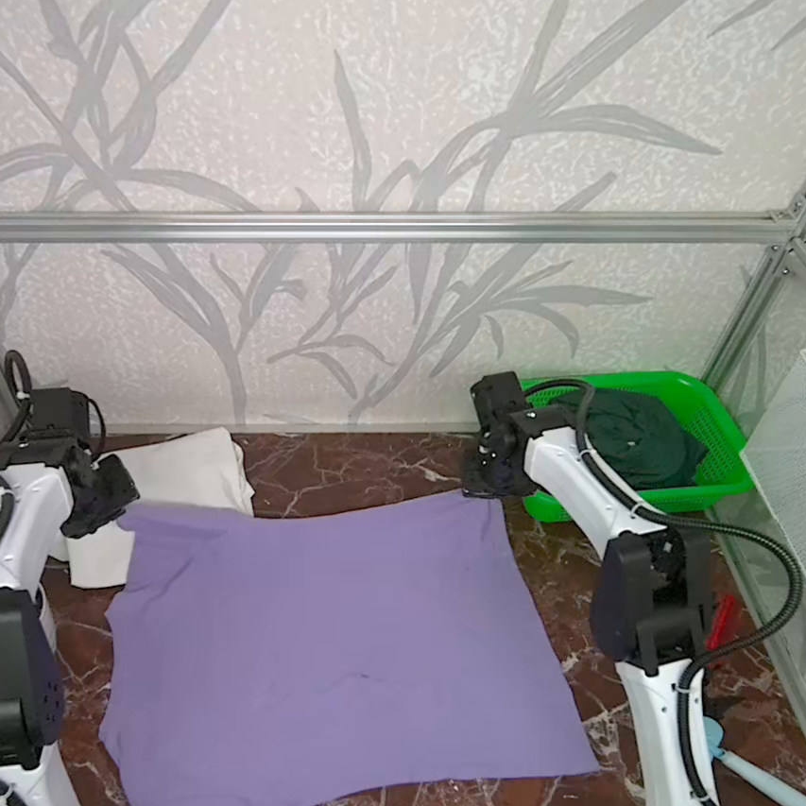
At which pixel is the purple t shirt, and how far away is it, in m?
(252, 677), 0.923 m
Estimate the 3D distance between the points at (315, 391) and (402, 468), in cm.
20.6
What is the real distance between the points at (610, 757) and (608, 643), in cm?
29.2
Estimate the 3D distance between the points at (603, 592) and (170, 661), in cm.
57.0
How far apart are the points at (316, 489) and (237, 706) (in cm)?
39.1
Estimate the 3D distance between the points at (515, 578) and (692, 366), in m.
0.51
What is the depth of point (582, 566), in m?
1.06
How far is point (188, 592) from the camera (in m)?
1.03
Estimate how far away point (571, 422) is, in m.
0.79
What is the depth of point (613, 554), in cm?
62.4
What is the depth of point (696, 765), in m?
0.64
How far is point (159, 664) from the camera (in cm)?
94.4
